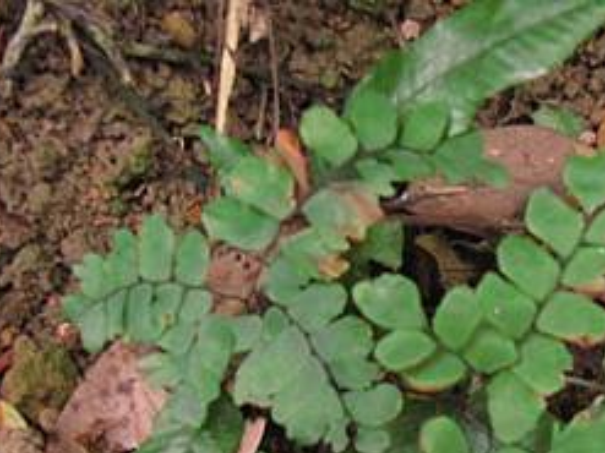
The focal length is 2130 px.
Operator: The spot at pixel (356,395) — depth, in centimetres? No need to be exact. Format: JSON
Robot: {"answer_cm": 57}
Operator: How far away does the curled dry leaf located at (496,202) sit from the point where this was shot, in centimetres? No need to be exact. Format: JSON
Robot: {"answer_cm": 63}
Operator: depth check: the spot at pixel (170,304) beyond the spot at pixel (295,33)? Format: JSON
Robot: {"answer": false}
Operator: What is the depth value of the spot at pixel (3,179), in centimetres? No need to be exact. Format: JSON
Robot: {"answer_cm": 65}
Operator: Roughly how far is the curled dry leaf located at (496,202) from the spot at pixel (295,33) in the actual scene, in centimetres? No need to be exact. Format: JSON
Robot: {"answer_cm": 9}
